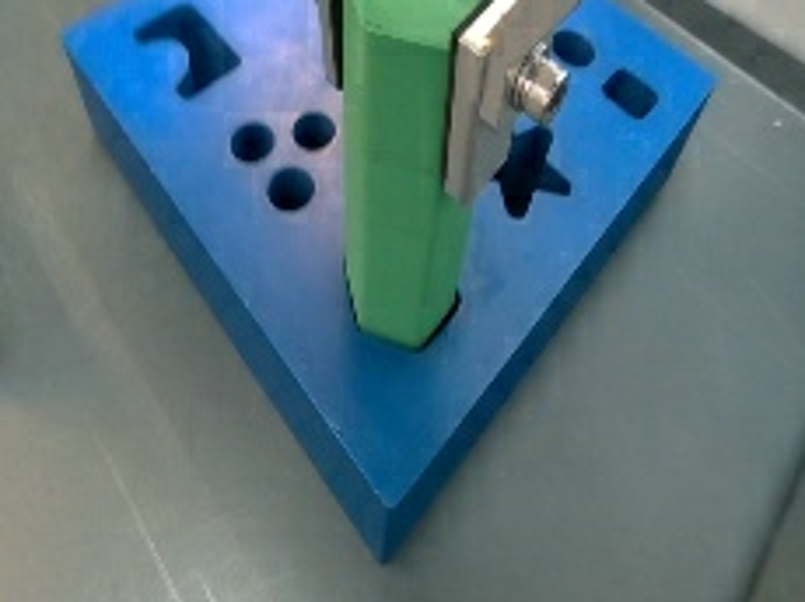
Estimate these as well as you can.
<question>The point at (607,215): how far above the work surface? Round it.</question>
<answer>~0.05 m</answer>
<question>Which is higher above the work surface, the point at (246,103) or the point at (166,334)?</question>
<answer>The point at (246,103)</answer>
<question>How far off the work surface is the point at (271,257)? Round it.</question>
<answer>~0.05 m</answer>
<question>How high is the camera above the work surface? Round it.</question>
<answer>~0.22 m</answer>
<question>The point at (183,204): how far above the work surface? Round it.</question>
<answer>~0.05 m</answer>
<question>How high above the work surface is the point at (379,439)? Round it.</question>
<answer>~0.05 m</answer>
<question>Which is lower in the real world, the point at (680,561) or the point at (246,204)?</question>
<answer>The point at (680,561)</answer>
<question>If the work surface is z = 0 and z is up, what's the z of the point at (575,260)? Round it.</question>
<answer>~0.05 m</answer>
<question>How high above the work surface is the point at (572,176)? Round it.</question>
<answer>~0.05 m</answer>
